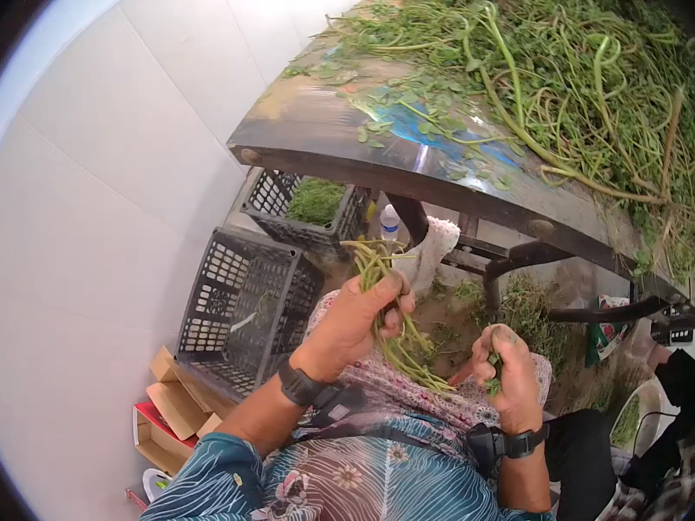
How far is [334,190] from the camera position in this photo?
1.024m

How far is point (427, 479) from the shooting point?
19.1cm

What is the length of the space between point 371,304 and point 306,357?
8.6cm

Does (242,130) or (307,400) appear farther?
(242,130)

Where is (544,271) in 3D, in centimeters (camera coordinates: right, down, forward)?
(80.4, 4.0, 87.3)

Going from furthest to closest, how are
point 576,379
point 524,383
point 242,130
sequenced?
point 576,379, point 242,130, point 524,383

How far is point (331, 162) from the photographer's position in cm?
26.2

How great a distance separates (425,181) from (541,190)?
12.2cm

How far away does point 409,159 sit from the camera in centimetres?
23.6

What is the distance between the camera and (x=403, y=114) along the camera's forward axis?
255 millimetres

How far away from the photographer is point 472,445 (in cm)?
24.8

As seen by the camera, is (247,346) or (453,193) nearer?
(453,193)

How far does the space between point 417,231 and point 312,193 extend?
2.080 feet

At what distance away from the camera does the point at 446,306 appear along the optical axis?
0.878 m

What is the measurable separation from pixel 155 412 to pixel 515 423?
3.757 feet

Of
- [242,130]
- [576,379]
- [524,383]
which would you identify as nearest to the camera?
[524,383]

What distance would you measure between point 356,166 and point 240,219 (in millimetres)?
1030

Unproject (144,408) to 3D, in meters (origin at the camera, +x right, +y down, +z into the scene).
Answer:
(-0.810, 0.567, 0.694)

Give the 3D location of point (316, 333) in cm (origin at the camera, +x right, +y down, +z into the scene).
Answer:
(-3.2, 7.3, 26.1)

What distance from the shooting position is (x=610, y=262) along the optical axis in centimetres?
18.3

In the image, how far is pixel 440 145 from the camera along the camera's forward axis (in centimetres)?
23.5

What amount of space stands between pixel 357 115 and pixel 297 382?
29.2 cm
